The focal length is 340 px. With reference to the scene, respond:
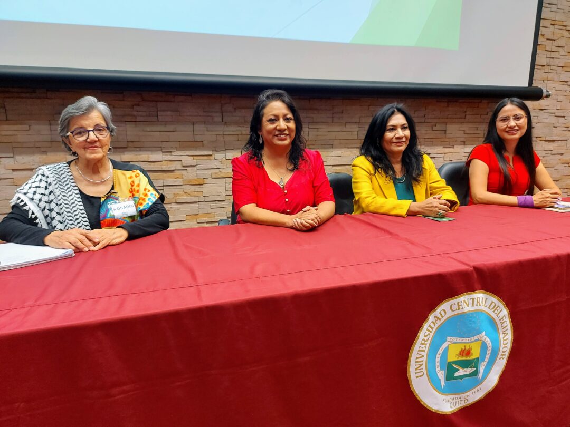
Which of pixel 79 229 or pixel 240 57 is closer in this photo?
pixel 79 229

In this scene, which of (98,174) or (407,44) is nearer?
(98,174)

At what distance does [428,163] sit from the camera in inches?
71.6

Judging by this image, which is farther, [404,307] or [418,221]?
[418,221]

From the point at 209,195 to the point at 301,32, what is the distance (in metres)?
1.22

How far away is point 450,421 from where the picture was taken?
87cm

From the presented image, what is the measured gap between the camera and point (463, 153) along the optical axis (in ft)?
9.12

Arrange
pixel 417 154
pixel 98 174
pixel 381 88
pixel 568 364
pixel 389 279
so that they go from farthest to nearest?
1. pixel 381 88
2. pixel 417 154
3. pixel 98 174
4. pixel 568 364
5. pixel 389 279

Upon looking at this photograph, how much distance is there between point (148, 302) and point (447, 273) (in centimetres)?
69

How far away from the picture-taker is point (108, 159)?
141 centimetres

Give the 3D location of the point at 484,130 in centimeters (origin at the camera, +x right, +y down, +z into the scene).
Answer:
(164, -68, 279)

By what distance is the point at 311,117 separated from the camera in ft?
7.75

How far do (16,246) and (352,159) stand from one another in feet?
6.75

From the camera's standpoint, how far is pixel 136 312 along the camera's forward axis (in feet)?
2.14

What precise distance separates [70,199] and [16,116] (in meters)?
1.03

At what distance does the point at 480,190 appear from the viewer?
1.79 meters

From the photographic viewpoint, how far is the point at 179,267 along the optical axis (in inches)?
35.0

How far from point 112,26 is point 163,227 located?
1.30 meters

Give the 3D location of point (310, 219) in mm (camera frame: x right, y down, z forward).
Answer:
(95, 23, 1265)

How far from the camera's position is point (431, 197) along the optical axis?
5.25ft

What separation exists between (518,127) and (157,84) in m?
2.03

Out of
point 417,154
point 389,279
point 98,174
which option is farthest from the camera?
point 417,154

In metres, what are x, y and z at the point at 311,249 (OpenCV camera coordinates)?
(0.08, 0.11, 1.02)
